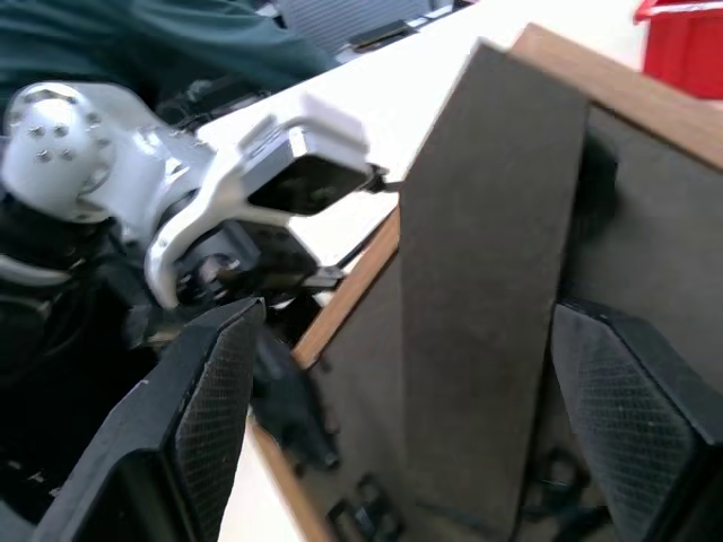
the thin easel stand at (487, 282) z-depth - 108 mm
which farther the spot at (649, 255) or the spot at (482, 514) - the spot at (482, 514)
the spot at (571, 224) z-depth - 101 mm
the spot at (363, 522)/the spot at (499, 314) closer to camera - the spot at (499, 314)
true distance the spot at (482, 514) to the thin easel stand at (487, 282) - 69 mm
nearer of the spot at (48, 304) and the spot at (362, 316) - the spot at (362, 316)
